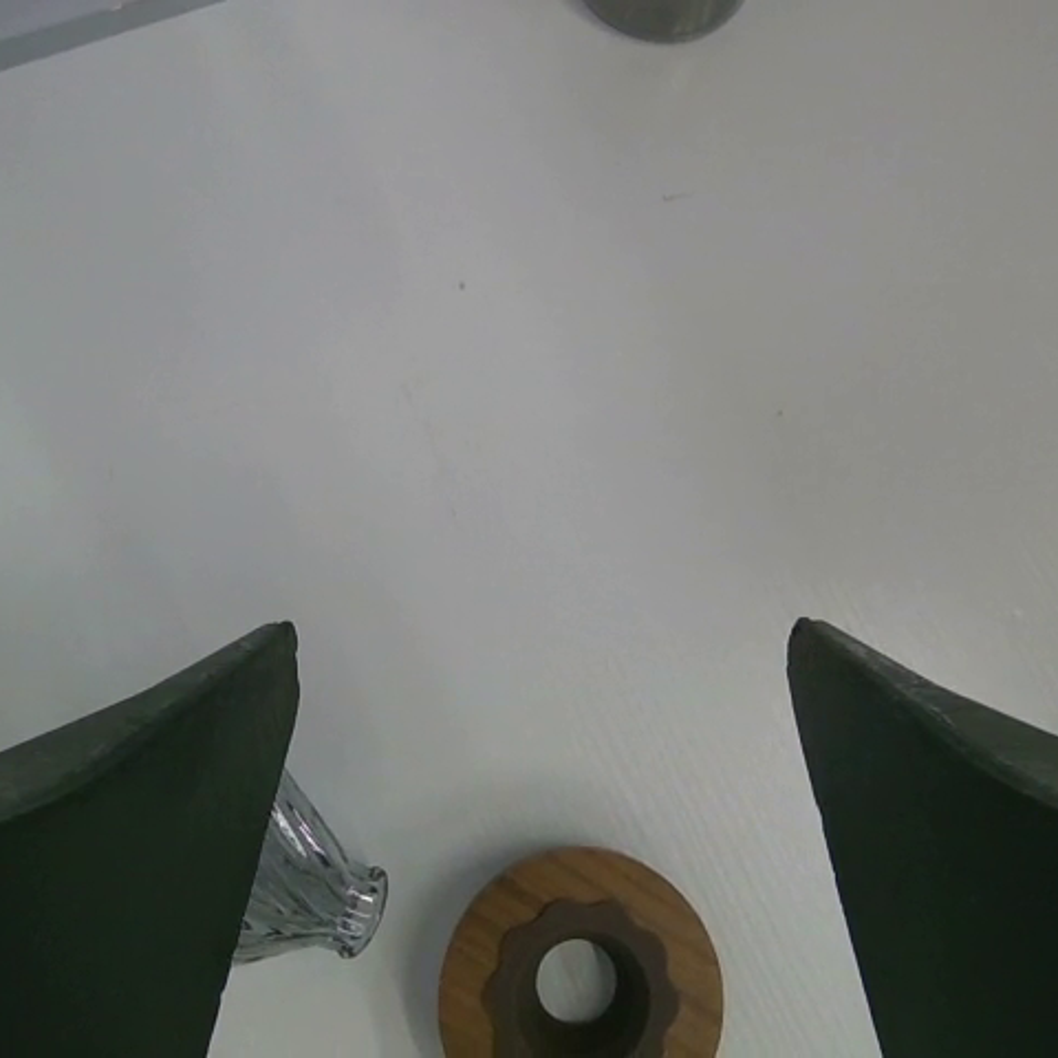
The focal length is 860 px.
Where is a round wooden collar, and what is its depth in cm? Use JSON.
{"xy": [567, 893], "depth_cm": 30.6}
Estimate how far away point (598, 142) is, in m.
0.399
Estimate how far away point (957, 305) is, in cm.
39.2
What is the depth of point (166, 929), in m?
0.098
